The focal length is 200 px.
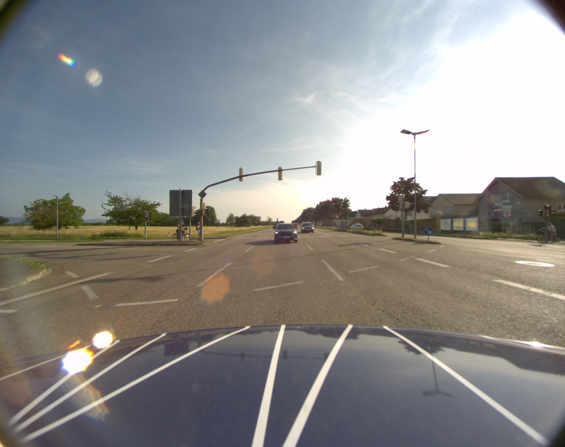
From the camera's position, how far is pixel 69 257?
11.3 meters

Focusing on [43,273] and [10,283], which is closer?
[10,283]

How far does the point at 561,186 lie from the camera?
3697cm

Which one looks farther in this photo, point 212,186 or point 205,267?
point 212,186

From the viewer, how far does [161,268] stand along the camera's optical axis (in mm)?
8002

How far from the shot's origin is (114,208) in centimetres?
3707

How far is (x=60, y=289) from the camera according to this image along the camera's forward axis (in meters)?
5.49

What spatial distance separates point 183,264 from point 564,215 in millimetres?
56295

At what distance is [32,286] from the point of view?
5.74m

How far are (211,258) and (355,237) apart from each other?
14.8m

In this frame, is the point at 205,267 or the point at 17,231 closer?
the point at 205,267

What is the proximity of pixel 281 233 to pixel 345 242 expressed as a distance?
5.19 m

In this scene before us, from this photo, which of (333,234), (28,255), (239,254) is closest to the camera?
(239,254)

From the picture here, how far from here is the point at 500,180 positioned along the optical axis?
127ft

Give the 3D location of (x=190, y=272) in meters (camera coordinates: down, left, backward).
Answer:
(1.68, 3.35, -7.16)

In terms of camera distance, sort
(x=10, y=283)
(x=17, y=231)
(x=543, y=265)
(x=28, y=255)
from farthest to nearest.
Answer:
(x=17, y=231)
(x=28, y=255)
(x=543, y=265)
(x=10, y=283)

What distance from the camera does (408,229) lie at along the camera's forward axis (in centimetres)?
3145

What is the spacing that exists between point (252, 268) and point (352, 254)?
17.3 ft

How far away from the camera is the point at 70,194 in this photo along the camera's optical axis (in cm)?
4037

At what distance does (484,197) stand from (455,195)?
38.2 ft

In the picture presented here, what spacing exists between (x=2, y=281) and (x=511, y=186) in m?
60.4

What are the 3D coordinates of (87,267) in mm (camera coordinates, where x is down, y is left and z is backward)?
(1764, 8289, -8374)

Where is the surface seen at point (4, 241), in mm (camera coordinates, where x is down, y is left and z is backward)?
(1605, 29446, -20911)
